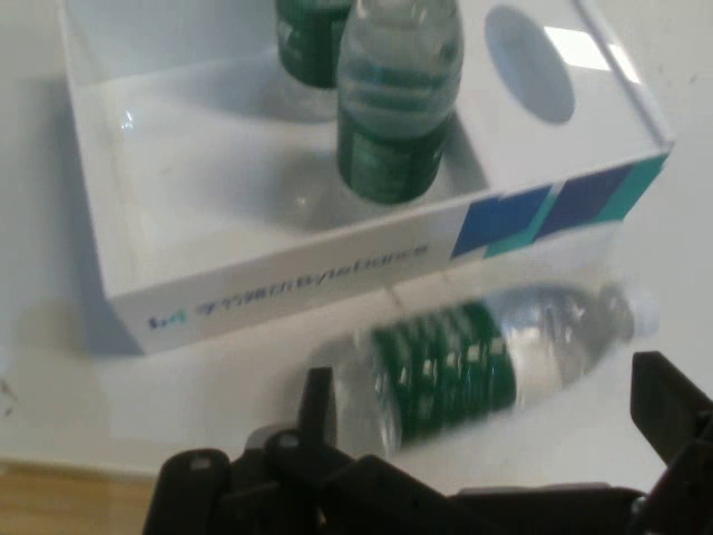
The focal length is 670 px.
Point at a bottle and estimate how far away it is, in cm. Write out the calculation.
Pixel: (402, 45)
Edge pixels: (339, 102), (453, 102)
Size in the image = 453 - 339 = 114 px
True size ≈ 5.7 cm
Depth = focal length * true size / size in the image = 670 * 5.7 / 114 = 33.5 cm
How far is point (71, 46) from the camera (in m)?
0.387
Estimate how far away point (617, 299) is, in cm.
41.2
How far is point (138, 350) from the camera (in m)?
0.382
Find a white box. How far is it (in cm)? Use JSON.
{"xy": [228, 225], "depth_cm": 41.7}
